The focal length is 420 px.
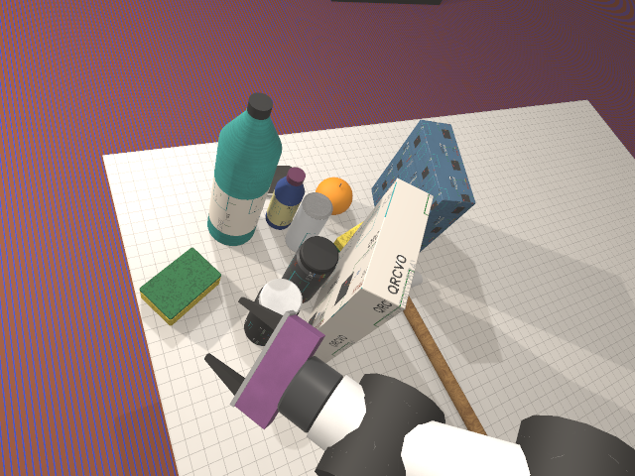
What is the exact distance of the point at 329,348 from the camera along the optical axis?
0.641 m

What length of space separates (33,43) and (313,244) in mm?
1737

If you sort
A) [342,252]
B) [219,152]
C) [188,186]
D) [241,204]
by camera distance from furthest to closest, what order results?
[188,186] > [342,252] > [241,204] > [219,152]

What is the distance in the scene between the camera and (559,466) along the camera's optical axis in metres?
0.338

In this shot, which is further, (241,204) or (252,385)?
(241,204)

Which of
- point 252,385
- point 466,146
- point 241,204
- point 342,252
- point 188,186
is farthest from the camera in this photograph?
point 466,146

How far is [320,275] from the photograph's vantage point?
632 millimetres

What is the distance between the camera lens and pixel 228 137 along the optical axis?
0.548m

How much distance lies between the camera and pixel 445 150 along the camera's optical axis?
2.333ft

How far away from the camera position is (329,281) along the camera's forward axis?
0.700 m

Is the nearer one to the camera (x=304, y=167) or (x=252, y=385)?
(x=252, y=385)

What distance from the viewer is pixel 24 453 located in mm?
1075

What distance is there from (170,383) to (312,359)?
28.1 cm

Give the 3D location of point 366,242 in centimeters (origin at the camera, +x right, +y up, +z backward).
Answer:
(6.5, -0.6, -54.9)

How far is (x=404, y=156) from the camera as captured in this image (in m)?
0.779

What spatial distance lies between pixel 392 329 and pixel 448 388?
13.7cm

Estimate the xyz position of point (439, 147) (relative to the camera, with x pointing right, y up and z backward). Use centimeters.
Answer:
(20.7, 15.5, -71.0)

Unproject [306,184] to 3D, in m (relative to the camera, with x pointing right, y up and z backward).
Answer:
(-0.024, 0.110, -0.867)

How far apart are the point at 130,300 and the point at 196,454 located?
85.8 centimetres

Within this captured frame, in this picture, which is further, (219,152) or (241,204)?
(241,204)

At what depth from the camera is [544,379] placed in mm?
815

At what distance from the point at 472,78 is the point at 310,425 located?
8.276 ft

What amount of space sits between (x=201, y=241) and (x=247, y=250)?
0.268 ft
